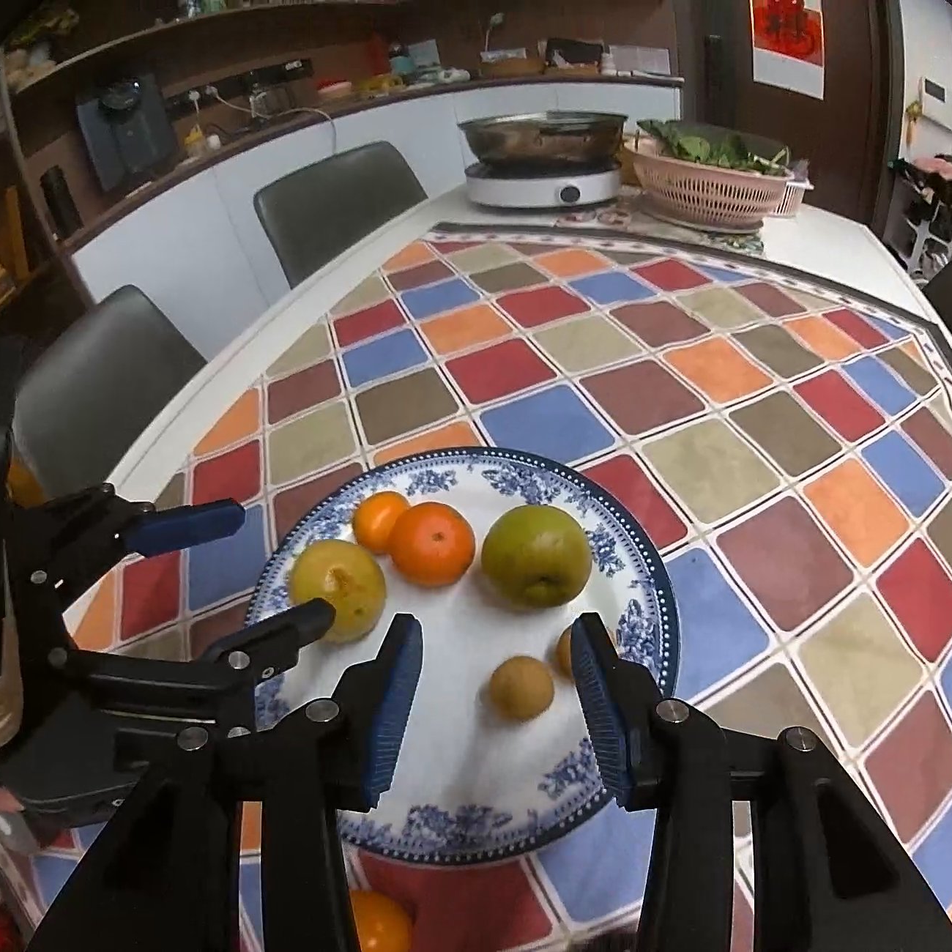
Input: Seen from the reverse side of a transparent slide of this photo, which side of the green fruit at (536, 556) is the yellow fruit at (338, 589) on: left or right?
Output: Right.
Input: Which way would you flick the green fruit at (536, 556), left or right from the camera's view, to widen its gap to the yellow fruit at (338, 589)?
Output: Right.
